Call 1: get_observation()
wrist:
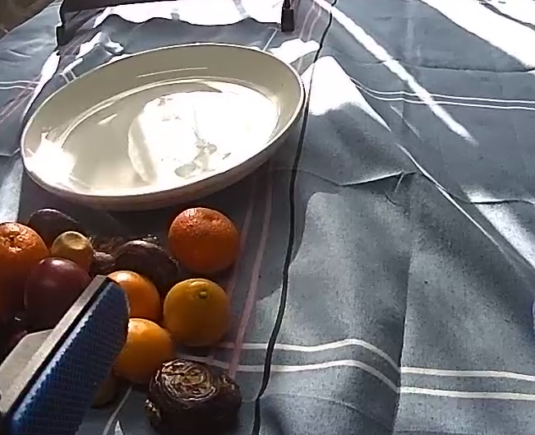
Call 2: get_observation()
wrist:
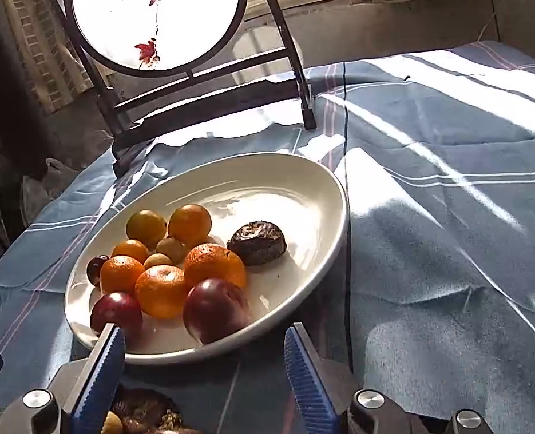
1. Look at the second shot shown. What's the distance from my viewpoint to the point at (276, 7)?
about 461 mm
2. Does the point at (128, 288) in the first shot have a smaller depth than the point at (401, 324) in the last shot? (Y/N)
N
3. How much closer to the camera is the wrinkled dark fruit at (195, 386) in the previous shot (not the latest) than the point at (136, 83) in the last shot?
1071 mm
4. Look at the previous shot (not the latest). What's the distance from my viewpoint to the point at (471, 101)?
about 448 mm
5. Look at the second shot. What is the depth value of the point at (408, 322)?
about 197 mm
